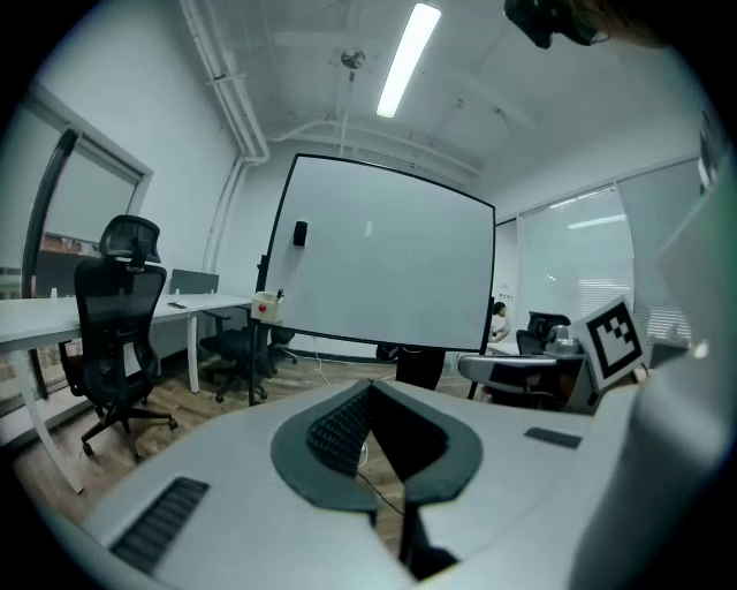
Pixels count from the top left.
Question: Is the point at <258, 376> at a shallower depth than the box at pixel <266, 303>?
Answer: No.

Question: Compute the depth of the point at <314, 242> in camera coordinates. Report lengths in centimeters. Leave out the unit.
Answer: 75.5

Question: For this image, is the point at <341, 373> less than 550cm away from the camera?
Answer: Yes.

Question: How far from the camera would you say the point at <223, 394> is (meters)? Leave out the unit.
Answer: 1.129

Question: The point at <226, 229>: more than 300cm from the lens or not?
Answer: No.

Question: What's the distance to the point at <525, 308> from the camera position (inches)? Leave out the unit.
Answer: 67.0

